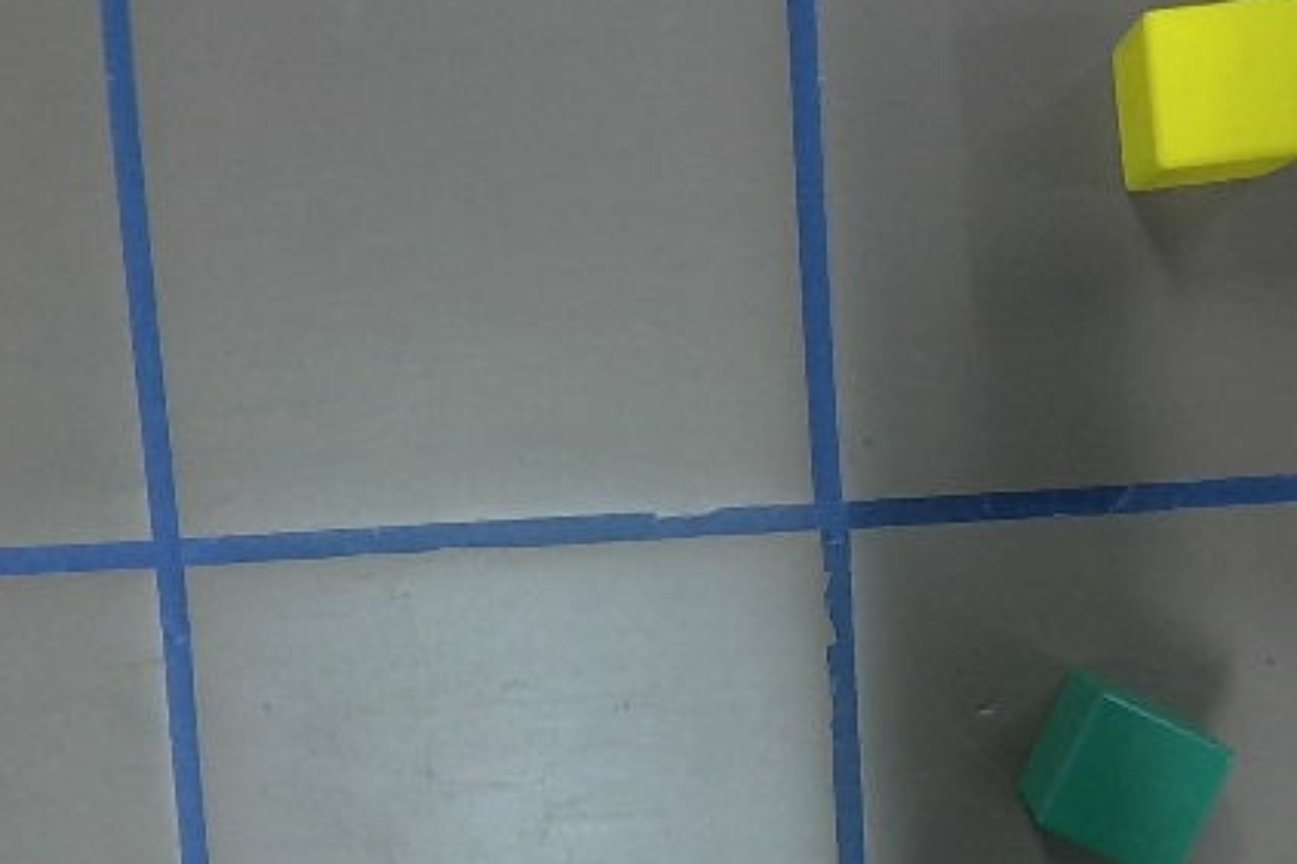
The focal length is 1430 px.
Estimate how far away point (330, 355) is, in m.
0.506
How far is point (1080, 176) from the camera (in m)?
0.496
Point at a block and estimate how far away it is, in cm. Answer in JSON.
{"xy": [1212, 84], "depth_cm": 44.3}
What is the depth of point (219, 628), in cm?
51.6
